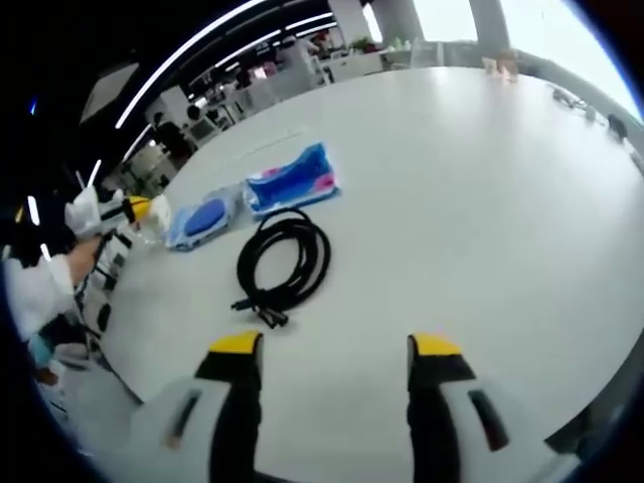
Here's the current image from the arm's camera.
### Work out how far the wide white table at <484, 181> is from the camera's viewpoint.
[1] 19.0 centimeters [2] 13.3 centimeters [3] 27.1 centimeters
1

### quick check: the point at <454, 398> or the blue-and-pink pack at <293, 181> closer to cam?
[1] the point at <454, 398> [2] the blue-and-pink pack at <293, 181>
1

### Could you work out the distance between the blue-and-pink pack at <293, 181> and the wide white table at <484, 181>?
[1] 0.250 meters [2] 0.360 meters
1

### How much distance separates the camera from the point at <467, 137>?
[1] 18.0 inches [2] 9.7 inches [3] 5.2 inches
2

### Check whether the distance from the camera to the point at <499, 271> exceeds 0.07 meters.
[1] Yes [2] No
1

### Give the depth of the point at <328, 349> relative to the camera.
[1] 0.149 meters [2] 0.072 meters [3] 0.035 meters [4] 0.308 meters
1

